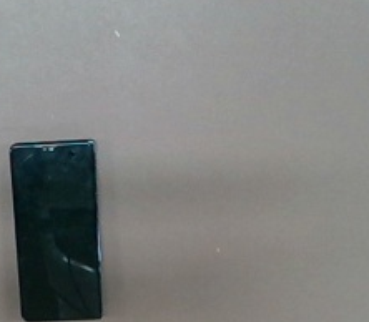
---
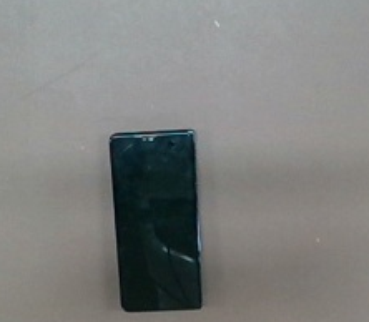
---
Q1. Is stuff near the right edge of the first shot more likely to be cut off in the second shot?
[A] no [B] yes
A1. B

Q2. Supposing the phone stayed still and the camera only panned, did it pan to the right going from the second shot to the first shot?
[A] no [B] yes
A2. B

